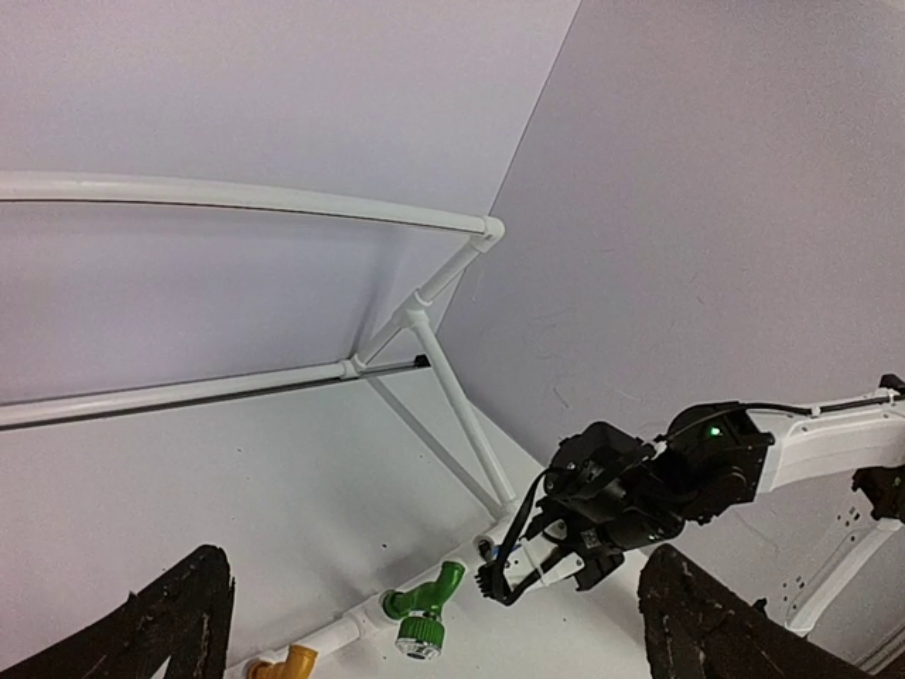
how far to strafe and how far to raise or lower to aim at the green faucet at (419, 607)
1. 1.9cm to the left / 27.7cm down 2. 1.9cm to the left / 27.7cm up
1
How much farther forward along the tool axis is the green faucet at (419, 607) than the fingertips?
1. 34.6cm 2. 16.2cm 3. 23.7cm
2
